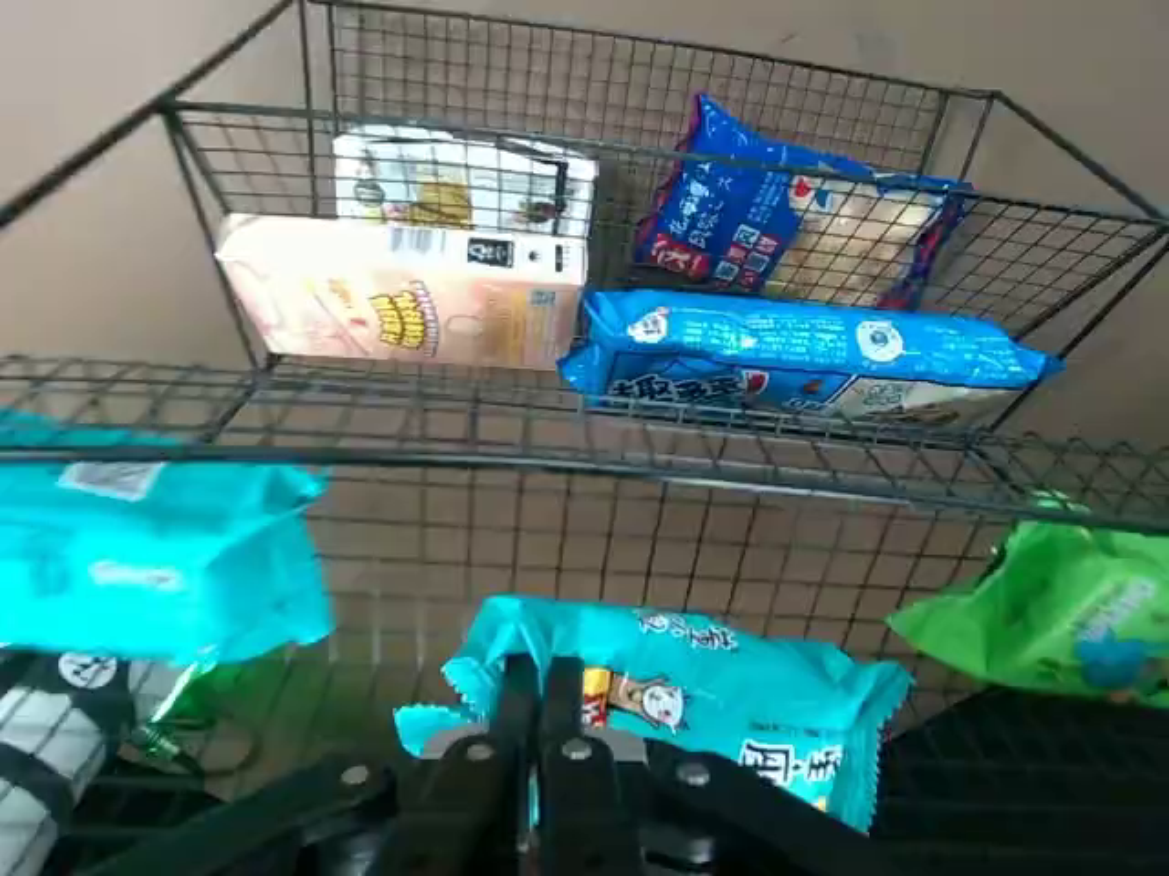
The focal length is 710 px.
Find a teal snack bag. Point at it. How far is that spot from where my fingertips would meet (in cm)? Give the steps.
Where the fingertips would meet: at (548, 688), depth ≈ 15.6 cm
Teal snack bag: at (786, 707), depth ≈ 14.7 cm
Forward = object depth − fingertip depth = 14.7 − 15.6 = -0.9 cm
Right of the fingertips ≈ 5.0 cm
Down from the fingertips ≈ 0.1 cm
Distance = √(forward² + right² + down²) = √((-0.9)² + 5.0² + 0.1²) = 5.1 cm
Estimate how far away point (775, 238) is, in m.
0.443
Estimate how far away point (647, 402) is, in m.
0.348
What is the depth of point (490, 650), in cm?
15.0
